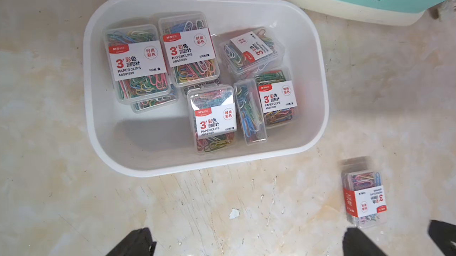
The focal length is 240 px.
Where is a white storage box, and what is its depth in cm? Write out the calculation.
Position in the image: (144, 145)
Endpoints: (84, 91), (323, 64)
Apparent size = sqrt((323 - 84)**2 + (91 - 64)**2) = 241 px
True size ~ 24.3 cm
Distance from the camera = focal length * true size / apparent size = 240 * 24.3 / 241 = 24.2 cm
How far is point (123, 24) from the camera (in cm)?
23.8
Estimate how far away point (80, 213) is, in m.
0.248
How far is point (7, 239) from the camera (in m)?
0.229
